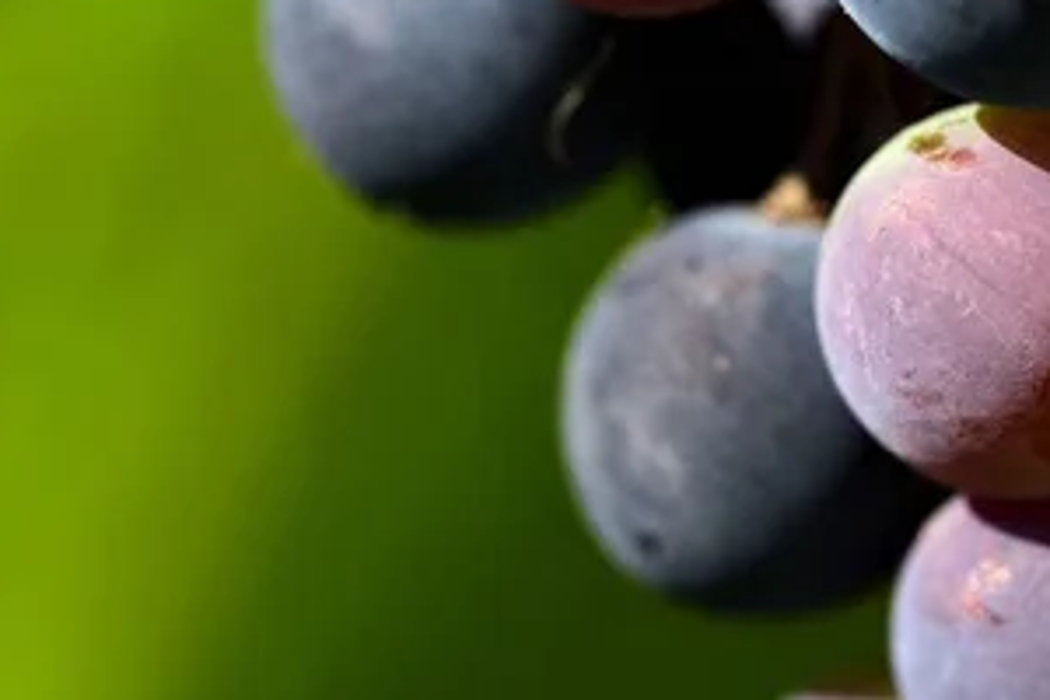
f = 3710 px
Question: What distance is there between the dark purple grape seen at x=1020, y=295 and the grape seen at x=726, y=428?
Answer: ~1.6 centimetres

Question: What is the real-world size of the grape seen at x=726, y=428 at its longest?
Answer: ~1.5 centimetres

